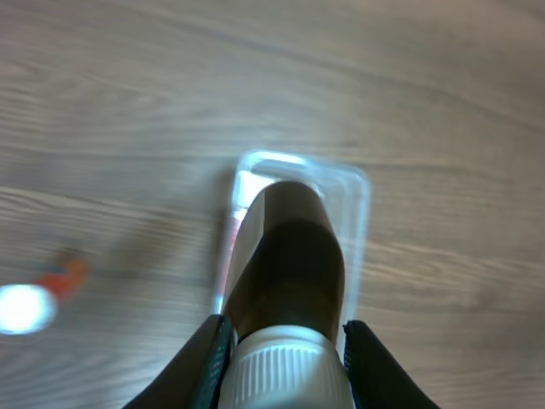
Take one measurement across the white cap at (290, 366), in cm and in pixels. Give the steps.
Physical span: about 2.4 cm
Endpoints: (229, 366), (342, 366)
Span in the image = 342 - 229 = 113 px
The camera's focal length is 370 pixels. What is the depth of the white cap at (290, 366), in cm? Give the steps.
Depth = focal length * physical span / span in the image = 370 * 2.4 / 113 = 7.9 cm
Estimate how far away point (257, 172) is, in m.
0.437
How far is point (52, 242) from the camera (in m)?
0.376
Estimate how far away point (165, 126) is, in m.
0.406
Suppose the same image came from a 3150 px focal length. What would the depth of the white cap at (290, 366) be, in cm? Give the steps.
Depth = focal length * physical span / span in the image = 3150 * 2.4 / 113 = 66.9 cm
